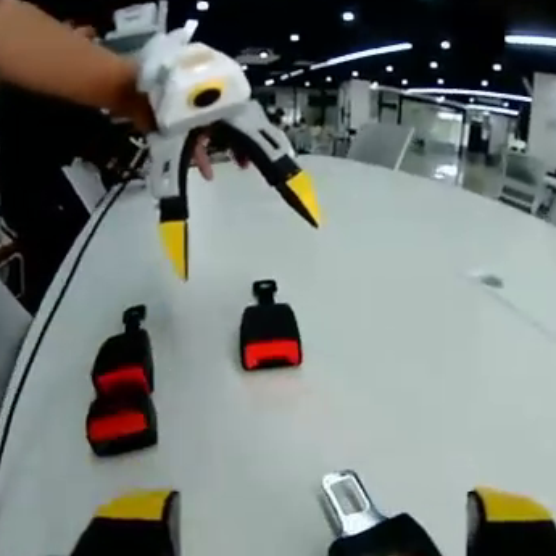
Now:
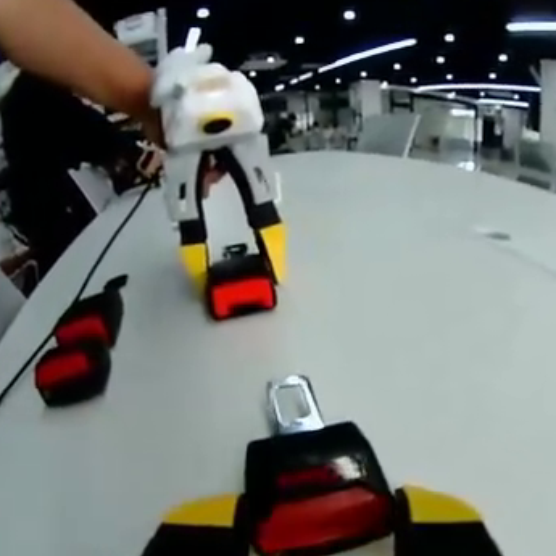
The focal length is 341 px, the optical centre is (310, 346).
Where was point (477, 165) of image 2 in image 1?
[461, 170]
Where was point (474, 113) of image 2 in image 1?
[462, 118]
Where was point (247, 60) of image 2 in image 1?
[240, 54]
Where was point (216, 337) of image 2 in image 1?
[249, 390]
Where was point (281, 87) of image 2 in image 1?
[271, 82]
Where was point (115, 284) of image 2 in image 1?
[133, 316]
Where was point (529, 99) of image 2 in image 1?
[519, 108]
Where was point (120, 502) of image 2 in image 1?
[198, 549]
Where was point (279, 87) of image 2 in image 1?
[269, 82]
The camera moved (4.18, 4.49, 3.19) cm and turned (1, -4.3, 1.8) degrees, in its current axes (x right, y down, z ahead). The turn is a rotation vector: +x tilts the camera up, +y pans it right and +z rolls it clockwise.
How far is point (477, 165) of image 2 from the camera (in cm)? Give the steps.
Match in image 1: (461, 170)
Lens distortion: too large to triangulate
Depth ≈ 445.8 cm
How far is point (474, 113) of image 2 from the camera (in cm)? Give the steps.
Match in image 1: (462, 118)
Lens distortion: too large to triangulate
Depth ≈ 444.3 cm
